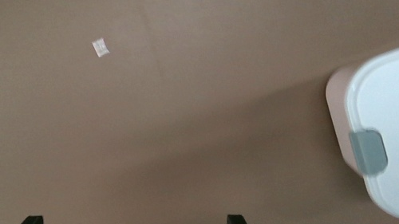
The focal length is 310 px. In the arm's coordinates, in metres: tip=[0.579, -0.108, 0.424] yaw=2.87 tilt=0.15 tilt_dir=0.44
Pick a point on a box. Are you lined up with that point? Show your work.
Box: pixel (384, 110)
Going straight down, the gripper lands at: (176, 96)
Offset right in the picture ~ 0.285 m
Offset up in the picture ~ 0.002 m
Picture right, in the arm's axes = (cos(yaw), sin(yaw)) = (cos(2.87), sin(2.87)) = (-0.963, 0.268)
Picture up, in the arm's axes = (-sin(yaw), cos(yaw)) = (-0.268, -0.963)
Move = offset right * picture right + offset up * picture up = 0.285 * (-0.963, 0.268) + 0.002 * (-0.268, -0.963) = (-0.275, 0.074) m
Goal = tip + move = (0.579, -0.108) + (-0.275, 0.074) = (0.304, -0.034) m
Length of the move = sqrt((-0.275)**2 + 0.074**2) = 0.285 m
Lined up (within 0.02 m)? 0.285 >= 0.02, so no
